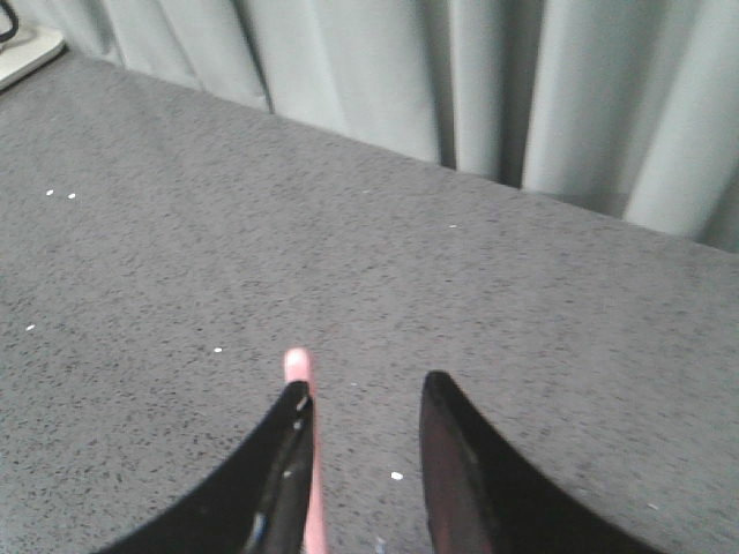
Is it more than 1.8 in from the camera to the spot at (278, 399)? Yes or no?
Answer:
yes
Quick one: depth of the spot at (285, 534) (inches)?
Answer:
3.0
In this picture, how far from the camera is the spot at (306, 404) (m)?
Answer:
0.099
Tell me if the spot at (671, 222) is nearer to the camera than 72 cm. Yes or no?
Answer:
yes
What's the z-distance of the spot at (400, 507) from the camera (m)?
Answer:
0.321
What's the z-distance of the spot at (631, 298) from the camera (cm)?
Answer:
39.0
